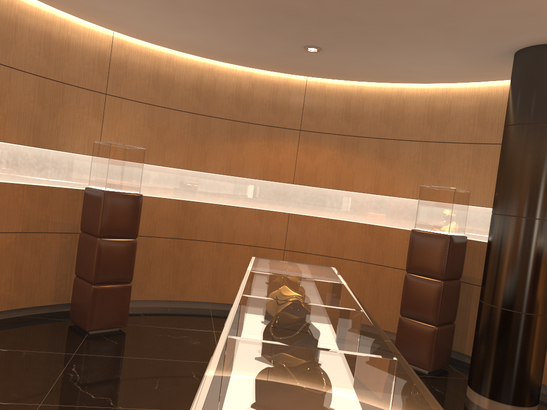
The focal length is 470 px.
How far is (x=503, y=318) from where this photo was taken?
4249 millimetres

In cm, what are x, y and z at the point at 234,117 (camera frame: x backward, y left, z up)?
(-640, 52, 118)

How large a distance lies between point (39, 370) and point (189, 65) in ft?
13.1

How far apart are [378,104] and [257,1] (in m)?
2.74

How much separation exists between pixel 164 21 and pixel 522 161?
373 centimetres

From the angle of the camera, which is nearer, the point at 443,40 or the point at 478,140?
the point at 443,40

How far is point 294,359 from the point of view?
1385 millimetres

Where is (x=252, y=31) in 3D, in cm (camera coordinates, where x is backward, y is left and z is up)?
(-486, 22, 178)

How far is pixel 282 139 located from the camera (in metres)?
6.50

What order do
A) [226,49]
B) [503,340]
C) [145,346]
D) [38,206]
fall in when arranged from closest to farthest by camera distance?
[503,340] < [145,346] < [38,206] < [226,49]

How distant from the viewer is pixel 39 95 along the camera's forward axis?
5.01m

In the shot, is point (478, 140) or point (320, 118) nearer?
point (478, 140)

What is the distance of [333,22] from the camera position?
14.2 feet

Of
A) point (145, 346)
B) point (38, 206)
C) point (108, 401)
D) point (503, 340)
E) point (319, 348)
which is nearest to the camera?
point (319, 348)

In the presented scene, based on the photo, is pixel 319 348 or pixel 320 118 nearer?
pixel 319 348

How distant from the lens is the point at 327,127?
21.2ft

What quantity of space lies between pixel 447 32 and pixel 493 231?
187 centimetres

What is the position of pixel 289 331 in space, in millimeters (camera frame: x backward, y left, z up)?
(-1667, -57, -445)

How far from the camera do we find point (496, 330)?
169 inches

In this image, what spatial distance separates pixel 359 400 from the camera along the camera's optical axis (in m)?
1.15

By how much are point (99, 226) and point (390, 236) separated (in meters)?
3.58

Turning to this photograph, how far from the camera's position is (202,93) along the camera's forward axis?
6244 millimetres

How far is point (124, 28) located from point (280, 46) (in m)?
1.76
